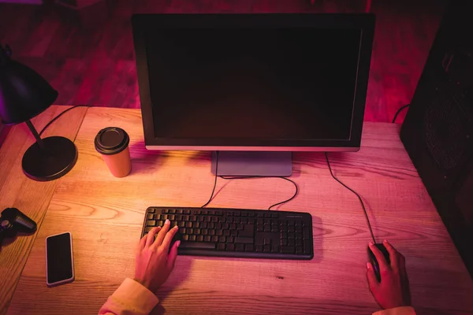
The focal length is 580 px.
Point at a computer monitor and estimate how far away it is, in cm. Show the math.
Location: (252, 84)
Edge pixels: (139, 84), (366, 84)
Size in the image = 366 - 139 = 227 px
True size ≈ 55.9 cm
Depth = focal length × true size / size in the image = 580 × 55.9 / 227 = 142.8 cm
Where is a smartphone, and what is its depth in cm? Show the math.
Location: (59, 259)
Edge pixels: (58, 284), (60, 234)
Size in the image = √((60 - 58)² + (284 - 234)²) = 50 px
True size ≈ 12.4 cm
Depth = focal length × true size / size in the image = 580 × 12.4 / 50 = 143.8 cm
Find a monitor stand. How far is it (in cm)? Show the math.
Location: (253, 164)
Edge pixels: (212, 163), (292, 164)
Size in the image = √((292 - 212)² + (164 - 163)²) = 80 px
True size ≈ 22.0 cm
Depth = focal length × true size / size in the image = 580 × 22.0 / 80 = 159.5 cm
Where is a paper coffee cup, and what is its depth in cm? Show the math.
Location: (114, 150)
Edge pixels: (106, 127), (124, 176)
Size in the image = √((124 - 106)² + (176 - 127)²) = 52 px
True size ≈ 13.5 cm
Depth = focal length × true size / size in the image = 580 × 13.5 / 52 = 150.6 cm
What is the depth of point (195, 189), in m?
1.57
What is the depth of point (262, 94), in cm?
144.8
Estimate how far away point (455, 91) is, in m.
1.42
